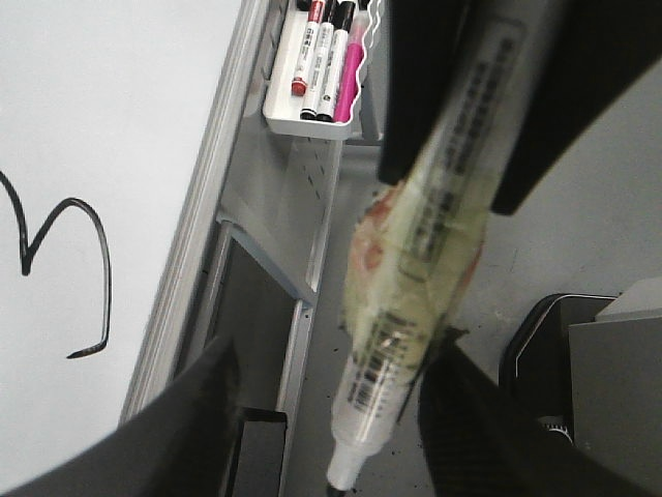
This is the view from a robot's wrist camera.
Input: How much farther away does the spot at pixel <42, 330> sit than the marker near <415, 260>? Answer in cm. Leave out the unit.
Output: 13.7
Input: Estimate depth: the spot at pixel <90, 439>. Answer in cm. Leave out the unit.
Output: 23.5
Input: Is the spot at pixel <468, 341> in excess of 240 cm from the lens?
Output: no
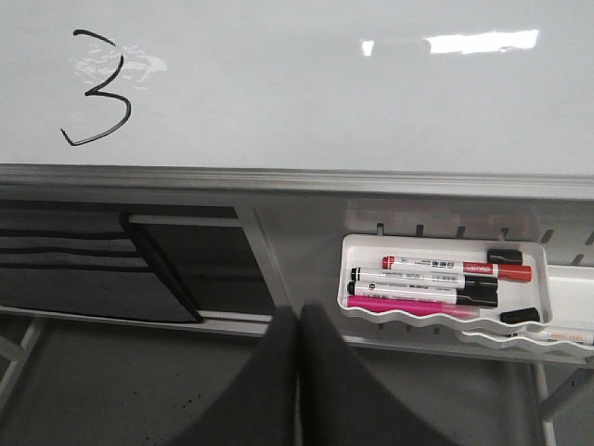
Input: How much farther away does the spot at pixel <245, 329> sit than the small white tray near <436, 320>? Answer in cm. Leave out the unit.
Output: 30.9
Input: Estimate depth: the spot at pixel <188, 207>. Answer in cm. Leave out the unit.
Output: 48.4
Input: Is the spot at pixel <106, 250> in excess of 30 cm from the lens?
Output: yes
